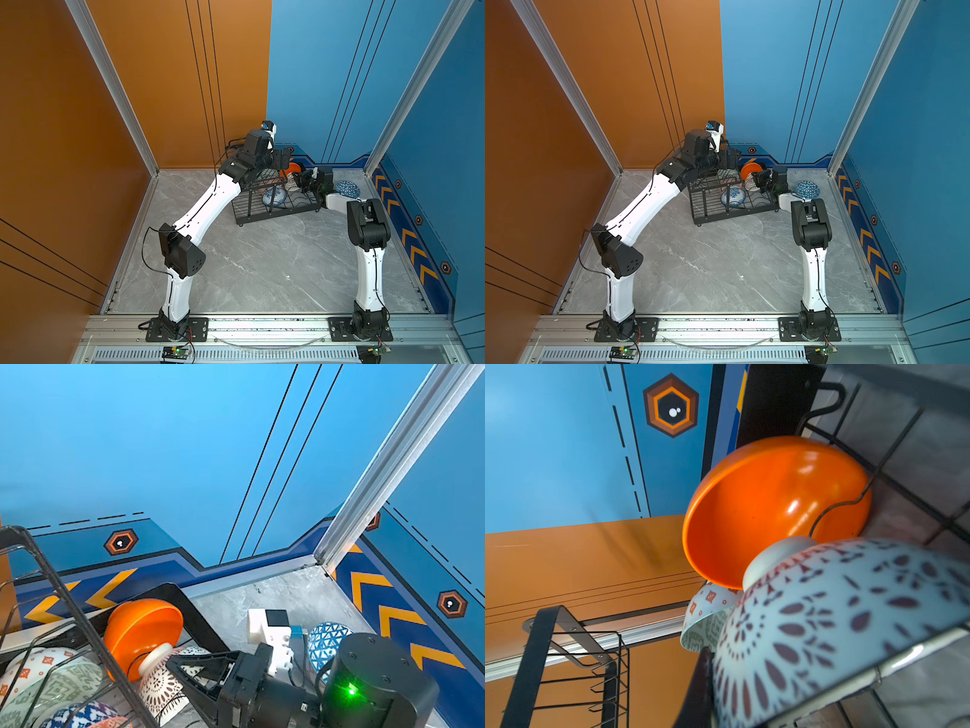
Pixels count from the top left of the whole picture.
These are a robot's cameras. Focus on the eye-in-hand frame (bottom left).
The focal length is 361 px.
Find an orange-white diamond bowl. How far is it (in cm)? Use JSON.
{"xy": [32, 670], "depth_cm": 34.2}
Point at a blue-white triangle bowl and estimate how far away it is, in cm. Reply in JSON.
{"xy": [325, 641], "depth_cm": 56.2}
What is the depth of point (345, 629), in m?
0.56
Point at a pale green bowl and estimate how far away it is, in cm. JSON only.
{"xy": [43, 701], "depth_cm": 34.1}
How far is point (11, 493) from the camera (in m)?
0.36
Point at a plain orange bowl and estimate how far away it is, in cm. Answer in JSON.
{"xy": [144, 628], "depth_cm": 43.8}
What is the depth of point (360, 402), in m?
0.51
